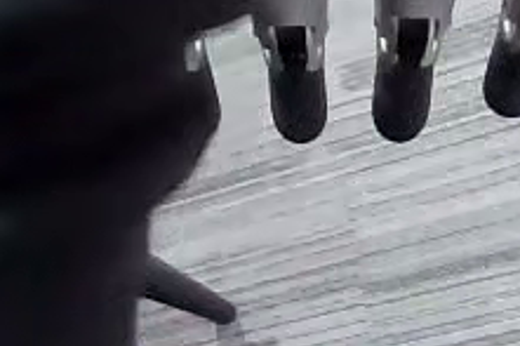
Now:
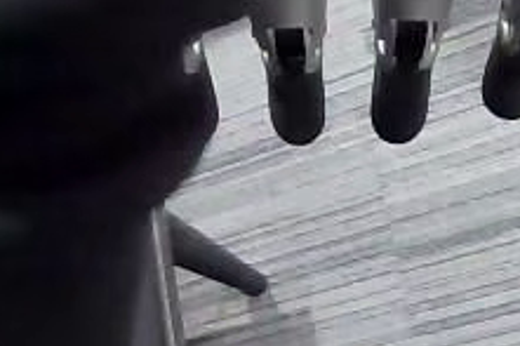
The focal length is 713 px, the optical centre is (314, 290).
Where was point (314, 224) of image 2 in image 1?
[284, 255]
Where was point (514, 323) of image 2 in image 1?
out of view
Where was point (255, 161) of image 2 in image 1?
[230, 190]
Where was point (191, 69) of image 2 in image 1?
on the gripper
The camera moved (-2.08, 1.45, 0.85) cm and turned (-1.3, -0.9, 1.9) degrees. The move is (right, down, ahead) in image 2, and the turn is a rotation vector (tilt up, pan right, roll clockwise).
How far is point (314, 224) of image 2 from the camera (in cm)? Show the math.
Match in image 1: (284, 255)
Lens distortion: small
With the camera's turn undone = (284, 255) rotated by (1.3, 0.9, -1.9) degrees = (294, 240)
Parallax in x = 294 - 314 = -20 px
Pixels from centre = 294 - 314 = -20 px
Depth = (focal length · move right - pixels from centre · move ahead) / parallax = (713 · (-2.08) - (-20) · 0.85) / (-20) = (-1483.04 - (-17)) / (-20) = -1466.04 / (-20) = 73.3 cm
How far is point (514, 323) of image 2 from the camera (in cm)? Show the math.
Match in image 1: out of view, so can't triangulate
Depth ≈ 63.6 cm
